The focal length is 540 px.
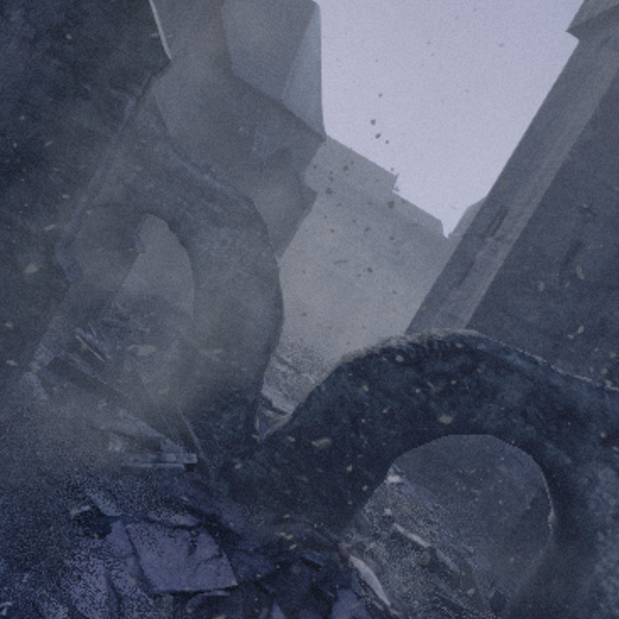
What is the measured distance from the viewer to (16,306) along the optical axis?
5938 millimetres

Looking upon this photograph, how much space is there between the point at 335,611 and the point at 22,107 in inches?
261

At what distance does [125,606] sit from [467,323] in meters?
10.8

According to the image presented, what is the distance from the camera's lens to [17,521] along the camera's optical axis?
514 cm

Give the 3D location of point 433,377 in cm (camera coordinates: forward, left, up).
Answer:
(795, -169, -89)

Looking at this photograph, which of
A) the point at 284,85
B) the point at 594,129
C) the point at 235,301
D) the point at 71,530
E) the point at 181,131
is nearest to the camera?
the point at 71,530

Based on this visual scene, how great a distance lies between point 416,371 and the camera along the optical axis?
794cm

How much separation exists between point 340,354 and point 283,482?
16.4 m

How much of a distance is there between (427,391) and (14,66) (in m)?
6.55

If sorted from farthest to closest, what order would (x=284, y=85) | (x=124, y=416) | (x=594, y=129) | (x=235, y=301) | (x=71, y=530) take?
(x=284, y=85), (x=594, y=129), (x=235, y=301), (x=124, y=416), (x=71, y=530)

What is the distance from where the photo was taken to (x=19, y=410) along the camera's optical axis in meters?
6.85

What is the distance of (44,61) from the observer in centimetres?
539

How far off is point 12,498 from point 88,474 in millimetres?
962

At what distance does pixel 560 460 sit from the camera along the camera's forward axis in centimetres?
819

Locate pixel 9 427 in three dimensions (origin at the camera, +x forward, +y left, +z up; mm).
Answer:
(6496, 3619, -1381)

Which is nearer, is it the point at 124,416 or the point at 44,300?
the point at 44,300

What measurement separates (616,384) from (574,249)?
13.5 feet

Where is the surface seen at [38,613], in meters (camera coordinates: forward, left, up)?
(4.76, 2.28, -2.48)

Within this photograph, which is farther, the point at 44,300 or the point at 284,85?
the point at 284,85

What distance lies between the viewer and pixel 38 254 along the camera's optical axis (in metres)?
5.84

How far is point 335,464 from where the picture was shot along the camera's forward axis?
8.13 metres

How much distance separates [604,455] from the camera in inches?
324

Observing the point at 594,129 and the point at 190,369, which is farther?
the point at 594,129
